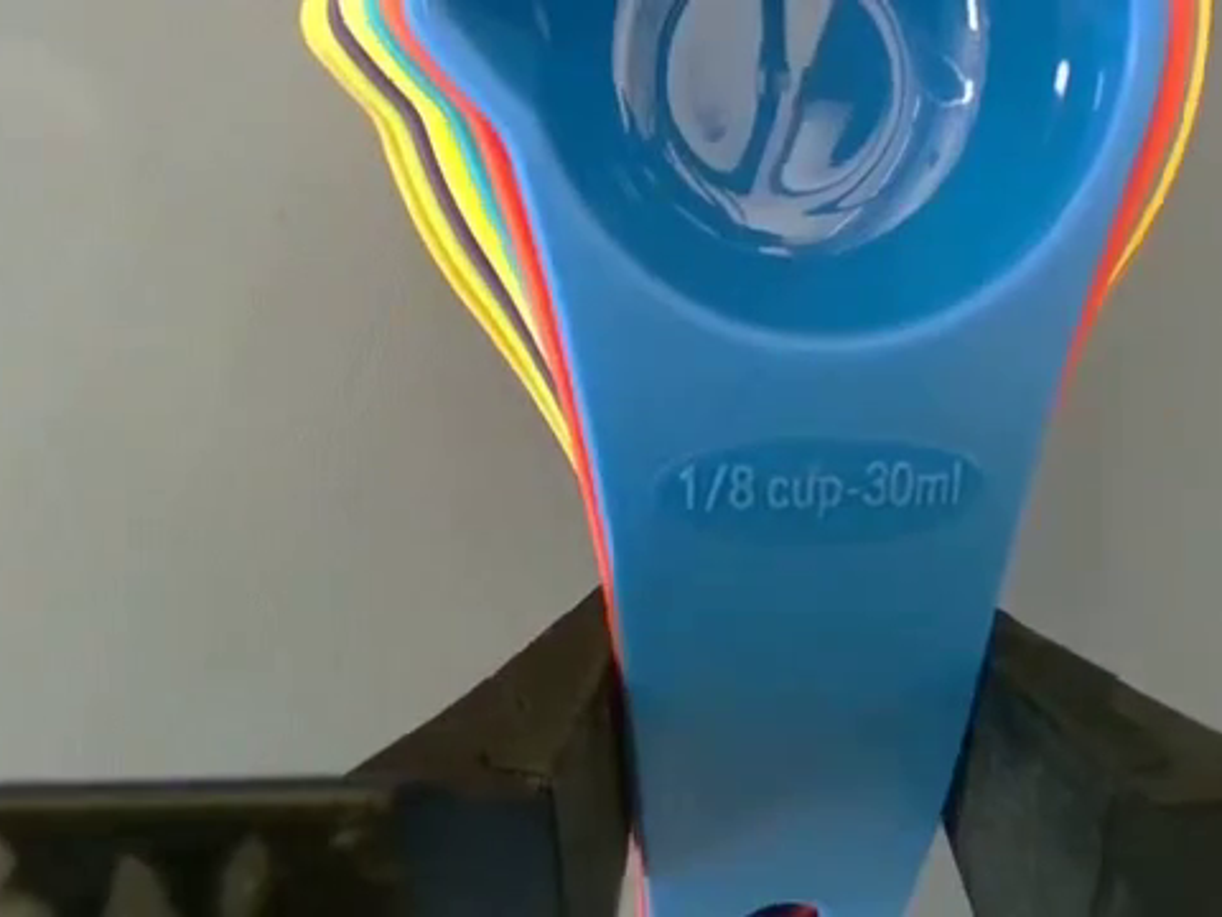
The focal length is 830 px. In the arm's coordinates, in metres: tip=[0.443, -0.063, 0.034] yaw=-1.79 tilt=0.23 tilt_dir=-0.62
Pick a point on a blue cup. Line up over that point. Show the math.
Blue cup: pixel (810, 103)
Spot straight below the gripper: (778, 611)
Gap right in the picture ≈ -0.001 m
Gap up in the picture ≈ 0.057 m
Picture right, in the arm's axes = (cos(yaw), sin(yaw)) = (cos(-1.79), sin(-1.79)) = (-0.217, -0.976)
Picture up, in the arm's axes = (-sin(yaw), cos(yaw)) = (0.976, -0.217)
Move = gap right * picture right + gap up * picture up = -0.001 * (-0.217, -0.976) + 0.057 * (0.976, -0.217) = (0.056, -0.011) m
Target = tip + move = (0.443, -0.063) + (0.056, -0.011) = (0.499, -0.074) m
Distance to move = sqrt(0.056^2 + (-0.011)^2) = 0.057 m
Lined up before moving (within 0.02 m)? 0.057 >= 0.02, so no
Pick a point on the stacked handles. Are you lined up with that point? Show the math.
Stacked handles: pixel (810, 635)
Spot straight below the gripper: (778, 611)
Gap right in the picture ≈ 0.000 m
Gap up in the picture ≈ 0.005 m, after correcting for the viewing angle (in raw pixels, the point is below the landing spot)
Picture right, in the arm's axes = (cos(yaw), sin(yaw)) = (cos(-1.79), sin(-1.79)) = (-0.217, -0.976)
Picture up, in the arm's axes = (-sin(yaw), cos(yaw)) = (0.976, -0.217)
Move = gap right * picture right + gap up * picture up = 0.000 * (-0.217, -0.976) + 0.005 * (0.976, -0.217) = (0.005, -0.001) m
Target = tip + move = (0.443, -0.063) + (0.005, -0.001) = (0.448, -0.064) m
Distance to move = sqrt(0.005^2 + (-0.001)^2) = 0.005 m
Lined up (within 0.02 m)? 0.005 < 0.02, so yes
